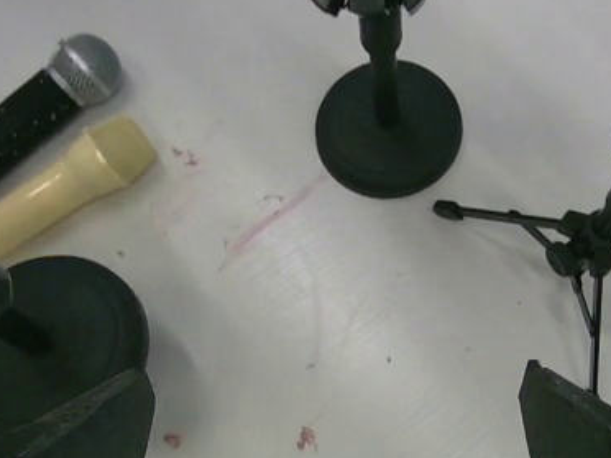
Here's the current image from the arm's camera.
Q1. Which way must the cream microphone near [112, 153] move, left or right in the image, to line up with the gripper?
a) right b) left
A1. a

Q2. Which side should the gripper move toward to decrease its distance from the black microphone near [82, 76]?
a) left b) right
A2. a

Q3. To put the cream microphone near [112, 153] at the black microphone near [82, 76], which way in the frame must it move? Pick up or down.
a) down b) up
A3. b

